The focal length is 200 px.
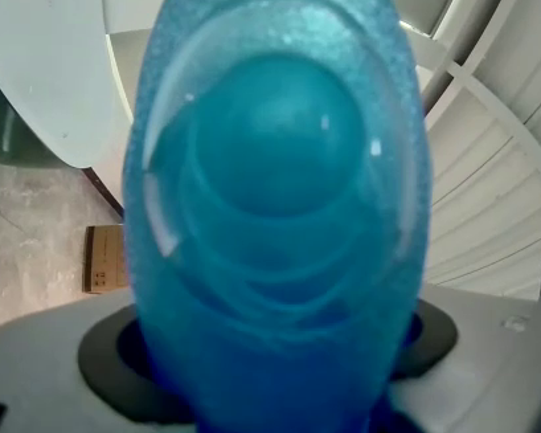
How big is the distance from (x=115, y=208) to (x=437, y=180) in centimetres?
289.2

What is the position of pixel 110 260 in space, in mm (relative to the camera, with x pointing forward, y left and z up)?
(1113, 1033, -322)

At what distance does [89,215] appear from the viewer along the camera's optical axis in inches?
45.83

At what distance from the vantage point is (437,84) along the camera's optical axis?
1.02m

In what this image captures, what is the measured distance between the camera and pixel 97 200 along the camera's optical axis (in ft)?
4.16

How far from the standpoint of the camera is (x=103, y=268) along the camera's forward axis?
1.09m

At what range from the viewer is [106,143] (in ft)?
3.20

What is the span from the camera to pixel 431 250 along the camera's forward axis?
1660 mm

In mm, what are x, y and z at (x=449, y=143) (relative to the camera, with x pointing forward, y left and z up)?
(1260, -1497, 542)

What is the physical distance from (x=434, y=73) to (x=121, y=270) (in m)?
2.52

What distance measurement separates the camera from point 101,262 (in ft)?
3.59

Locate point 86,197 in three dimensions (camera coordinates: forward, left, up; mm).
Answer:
(1128, 1307, 79)

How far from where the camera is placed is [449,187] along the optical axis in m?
1.38

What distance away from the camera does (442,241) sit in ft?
5.05
